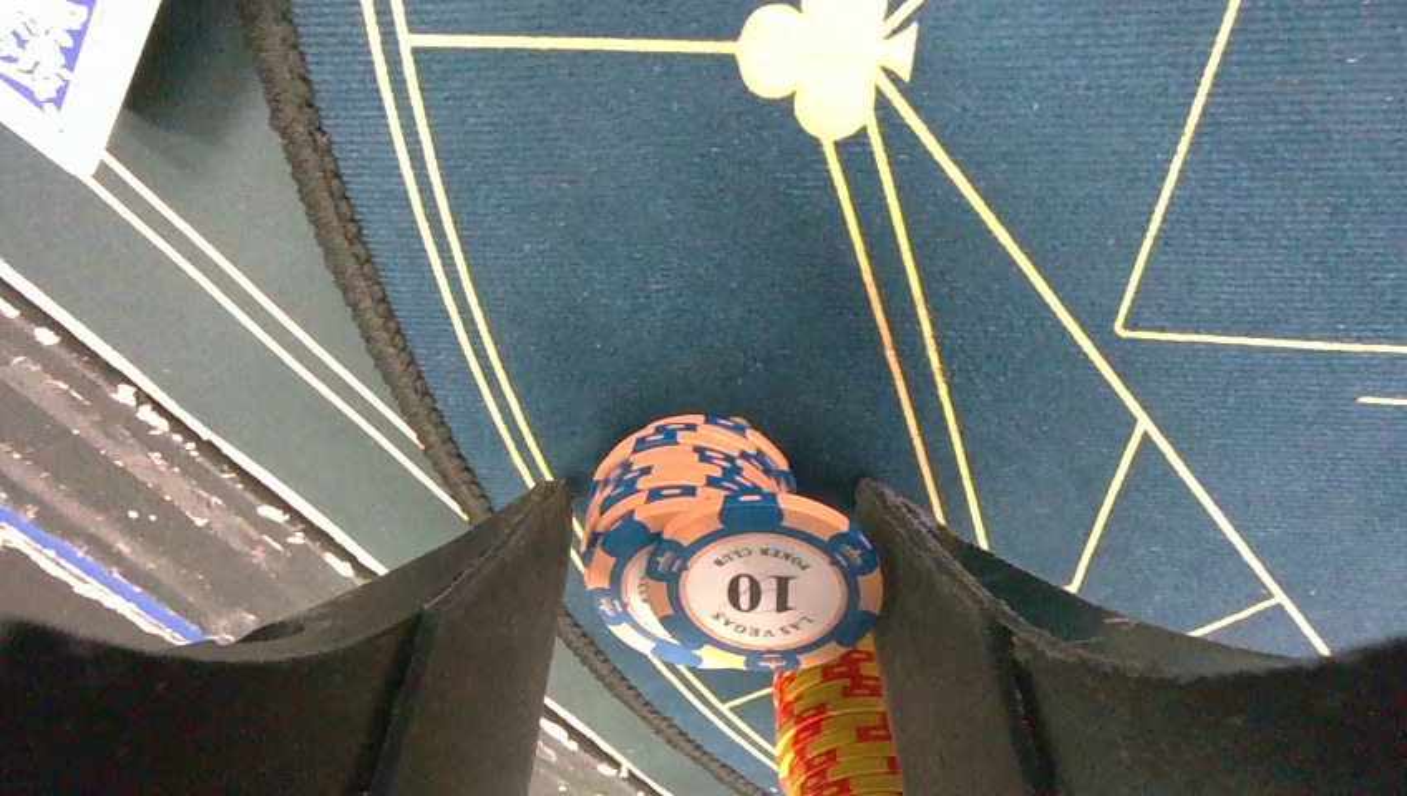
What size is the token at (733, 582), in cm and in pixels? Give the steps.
Physical span ≈ 3.9 cm
Opposite edges: (647, 582), (881, 582)
Span in the image = 881 - 647 = 234 px
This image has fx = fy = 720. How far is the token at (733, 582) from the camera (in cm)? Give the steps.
Distance = focal length * physical span / span in the image = 720 * 3.9 / 234 = 12.0 cm
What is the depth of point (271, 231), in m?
0.134
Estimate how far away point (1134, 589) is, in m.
0.157
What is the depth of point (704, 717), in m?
0.199
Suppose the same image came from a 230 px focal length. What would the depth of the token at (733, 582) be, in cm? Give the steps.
Distance = focal length * physical span / span in the image = 230 * 3.9 / 234 = 3.8 cm
